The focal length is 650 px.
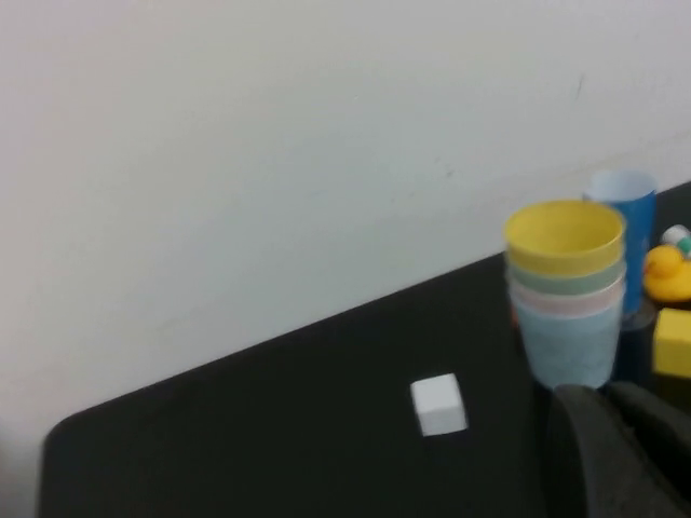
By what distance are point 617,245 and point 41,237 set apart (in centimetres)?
45.0

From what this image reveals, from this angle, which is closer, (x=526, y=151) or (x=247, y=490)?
(x=247, y=490)

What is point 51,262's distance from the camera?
0.57m

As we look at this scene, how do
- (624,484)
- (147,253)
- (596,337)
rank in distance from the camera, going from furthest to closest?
(147,253) > (596,337) > (624,484)

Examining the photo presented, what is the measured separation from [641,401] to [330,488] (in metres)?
0.42

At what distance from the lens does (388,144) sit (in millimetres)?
611

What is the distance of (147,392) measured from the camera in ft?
2.13

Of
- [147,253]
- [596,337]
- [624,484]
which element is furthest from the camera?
[147,253]

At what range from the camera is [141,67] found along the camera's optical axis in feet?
1.69

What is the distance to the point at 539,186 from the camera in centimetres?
68.9

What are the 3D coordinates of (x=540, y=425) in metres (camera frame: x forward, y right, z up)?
(0.502, 0.146, -0.122)

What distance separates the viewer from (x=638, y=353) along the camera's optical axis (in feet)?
1.80

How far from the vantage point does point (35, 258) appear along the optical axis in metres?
0.56

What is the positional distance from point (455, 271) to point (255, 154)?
0.863 feet

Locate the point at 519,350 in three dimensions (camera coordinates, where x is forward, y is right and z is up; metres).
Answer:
(0.582, 0.152, -0.075)

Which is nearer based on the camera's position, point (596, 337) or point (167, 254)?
point (596, 337)

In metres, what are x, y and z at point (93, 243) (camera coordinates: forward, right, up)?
(0.571, -0.220, 0.019)

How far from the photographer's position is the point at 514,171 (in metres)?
0.67

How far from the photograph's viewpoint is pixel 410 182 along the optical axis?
25.17 inches

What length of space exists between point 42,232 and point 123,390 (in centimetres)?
17.9

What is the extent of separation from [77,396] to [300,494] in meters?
0.27

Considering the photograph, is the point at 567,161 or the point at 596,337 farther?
the point at 567,161

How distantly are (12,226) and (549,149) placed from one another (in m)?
0.50
